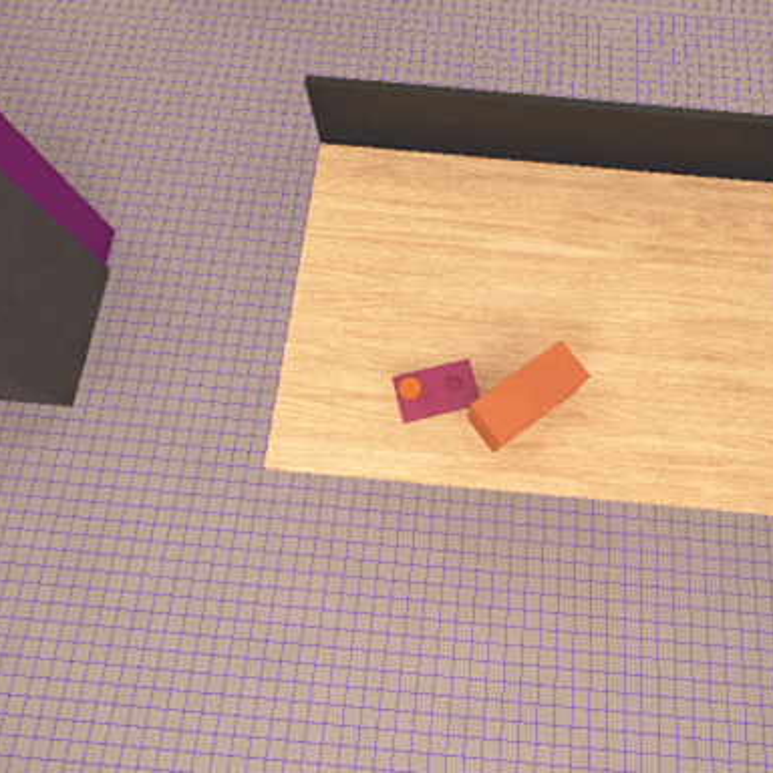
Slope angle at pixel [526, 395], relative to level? 0°
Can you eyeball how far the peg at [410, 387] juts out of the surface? 0.5 in
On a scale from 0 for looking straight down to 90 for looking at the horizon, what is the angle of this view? 17°
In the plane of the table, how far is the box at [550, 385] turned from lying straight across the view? 35°
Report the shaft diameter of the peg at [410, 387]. 1.4 in
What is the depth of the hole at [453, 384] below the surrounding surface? 0.5 in
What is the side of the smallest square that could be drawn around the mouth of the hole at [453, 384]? 1.3 in
